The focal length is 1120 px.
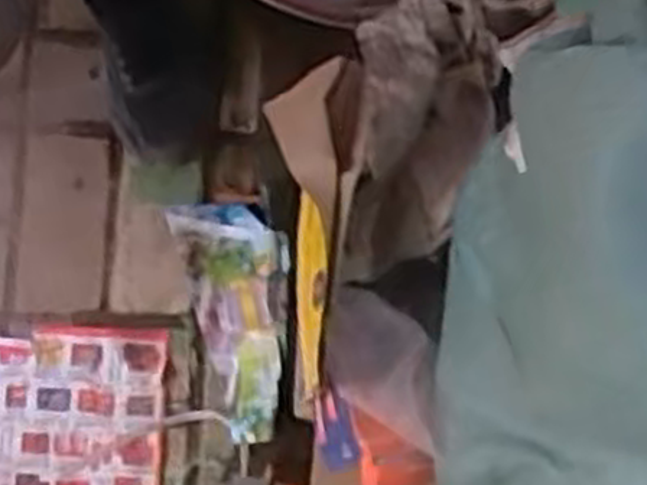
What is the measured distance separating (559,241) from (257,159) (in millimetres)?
484

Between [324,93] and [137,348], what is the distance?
341 mm

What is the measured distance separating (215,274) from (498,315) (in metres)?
0.379

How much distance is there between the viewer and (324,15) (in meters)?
1.051

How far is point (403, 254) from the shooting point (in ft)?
3.024

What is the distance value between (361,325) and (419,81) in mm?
217

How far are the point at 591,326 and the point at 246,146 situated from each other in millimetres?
553

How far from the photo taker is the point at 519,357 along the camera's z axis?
0.805m

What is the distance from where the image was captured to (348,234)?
890 millimetres

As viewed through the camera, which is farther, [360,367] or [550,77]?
[360,367]

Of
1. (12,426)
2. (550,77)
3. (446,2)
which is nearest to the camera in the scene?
(550,77)

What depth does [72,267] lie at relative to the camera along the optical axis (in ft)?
3.730

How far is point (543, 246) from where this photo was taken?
76.4 cm

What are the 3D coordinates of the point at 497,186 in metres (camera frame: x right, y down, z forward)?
(0.131, -0.042, 0.852)

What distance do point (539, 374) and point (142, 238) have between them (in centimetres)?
50.6

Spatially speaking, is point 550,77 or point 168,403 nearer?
point 550,77

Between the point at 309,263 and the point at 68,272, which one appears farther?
the point at 68,272

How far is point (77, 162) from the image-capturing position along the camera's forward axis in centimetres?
115.6

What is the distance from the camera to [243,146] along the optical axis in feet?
3.822

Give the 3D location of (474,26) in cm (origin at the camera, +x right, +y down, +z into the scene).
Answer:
(13.0, -18.5, 97.6)

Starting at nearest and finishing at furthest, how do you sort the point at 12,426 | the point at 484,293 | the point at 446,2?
the point at 484,293
the point at 446,2
the point at 12,426

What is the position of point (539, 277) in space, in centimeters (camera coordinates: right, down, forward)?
(14.8, 2.4, 77.3)

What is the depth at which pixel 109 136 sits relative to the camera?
45.64 inches
